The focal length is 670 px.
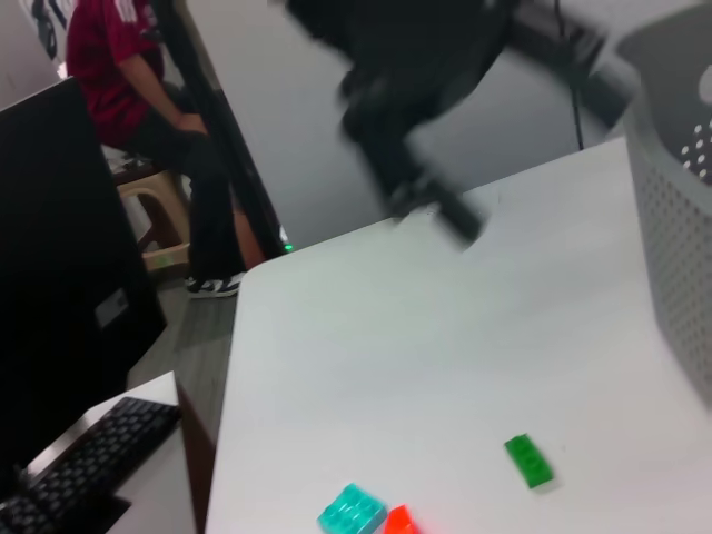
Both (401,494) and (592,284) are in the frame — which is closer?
(401,494)

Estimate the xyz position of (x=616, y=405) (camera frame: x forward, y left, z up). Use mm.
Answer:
(413, -154, -82)

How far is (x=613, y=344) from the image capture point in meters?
0.458

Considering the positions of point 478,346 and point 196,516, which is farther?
point 196,516

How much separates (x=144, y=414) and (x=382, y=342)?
0.481 m

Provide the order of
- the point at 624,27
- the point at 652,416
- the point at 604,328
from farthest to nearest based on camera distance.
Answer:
the point at 624,27 > the point at 604,328 > the point at 652,416

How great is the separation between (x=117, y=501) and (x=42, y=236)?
1.055 feet

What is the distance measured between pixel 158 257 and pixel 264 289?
6.390 ft

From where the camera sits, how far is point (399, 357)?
52.1cm

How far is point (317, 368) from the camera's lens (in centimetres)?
54.3

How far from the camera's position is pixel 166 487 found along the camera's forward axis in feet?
2.628

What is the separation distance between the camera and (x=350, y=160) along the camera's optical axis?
0.805 metres

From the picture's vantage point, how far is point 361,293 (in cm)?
62.1

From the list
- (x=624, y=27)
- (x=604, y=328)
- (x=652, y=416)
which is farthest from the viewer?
(x=624, y=27)

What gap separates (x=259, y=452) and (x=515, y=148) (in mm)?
500

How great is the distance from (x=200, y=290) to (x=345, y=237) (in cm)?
166.4

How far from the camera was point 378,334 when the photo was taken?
0.556 m

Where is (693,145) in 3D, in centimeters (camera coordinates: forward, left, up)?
(43.4, -21.1, 8.0)

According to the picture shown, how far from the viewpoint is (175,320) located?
88.12 inches

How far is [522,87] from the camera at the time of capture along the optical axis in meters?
0.774

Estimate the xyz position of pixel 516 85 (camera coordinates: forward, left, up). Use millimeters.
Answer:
(772, -175, 212)

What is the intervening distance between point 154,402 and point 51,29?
79.89 inches

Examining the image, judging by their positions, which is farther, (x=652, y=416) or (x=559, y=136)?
(x=559, y=136)
